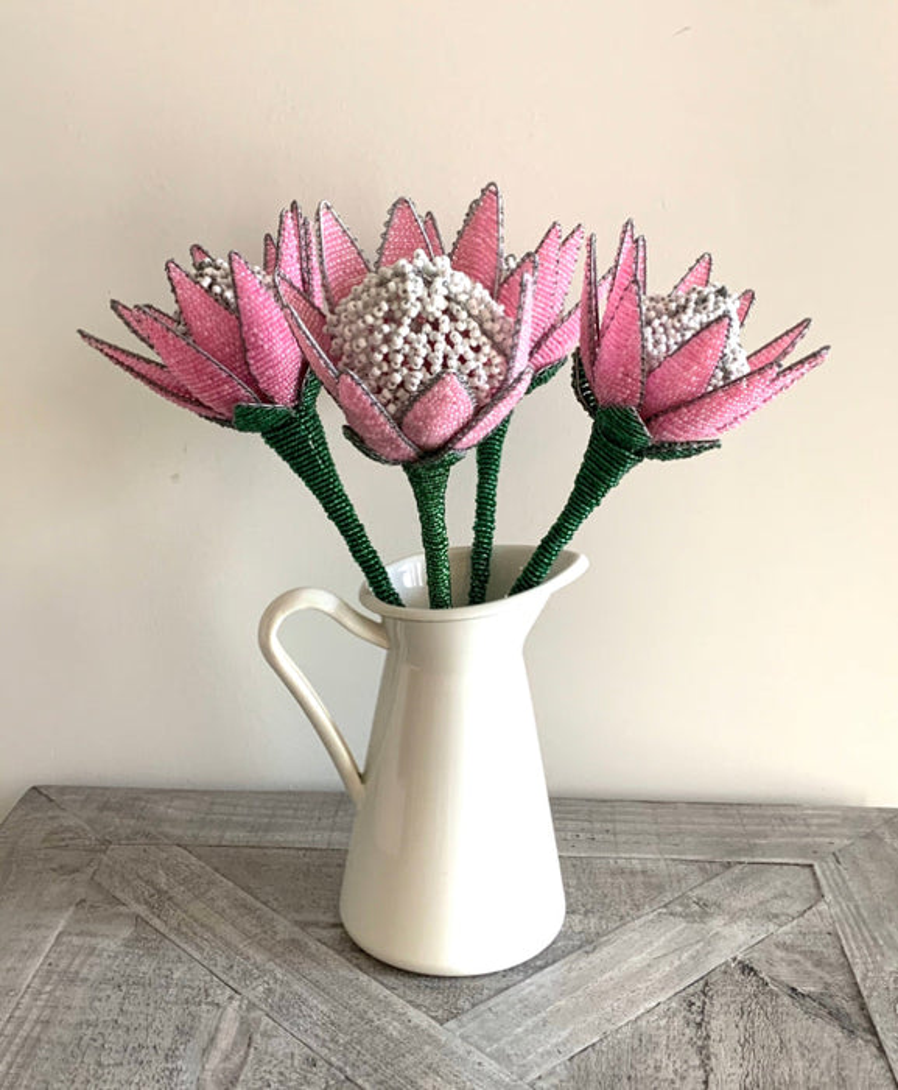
Input: Next, the distance between the white enamel jug @ (442, 773) and the spot at (649, 89).
Output: 521mm.
Input: Tell me the distance from the camera to the white enamel jug.
Output: 1100mm.
Input: Find the depth of the spot at (814, 447).
Output: 1257mm.
Input: does the camera sit more than 900mm from the spot at (525, 826)
Reply YES or NO.
Output: YES.
Input: Could you estimate how far the spot at (150, 863) is from the camera?
Output: 1256mm.
Input: How far back from the lens is the spot at (649, 89)?
Output: 1181mm.
Input: Next, the distance between the spot at (525, 826) and the spot at (814, 447).
Output: 383mm.
